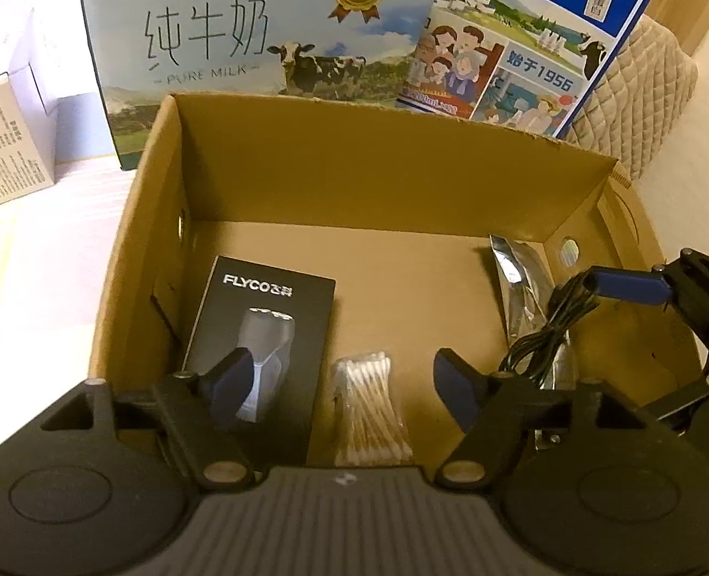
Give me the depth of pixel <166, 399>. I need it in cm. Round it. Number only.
9
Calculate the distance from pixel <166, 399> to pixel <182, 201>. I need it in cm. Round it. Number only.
21
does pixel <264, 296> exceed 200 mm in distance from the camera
Yes.
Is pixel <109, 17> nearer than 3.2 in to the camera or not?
No.
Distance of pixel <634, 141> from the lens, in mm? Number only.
605
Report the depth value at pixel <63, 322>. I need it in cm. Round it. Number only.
25
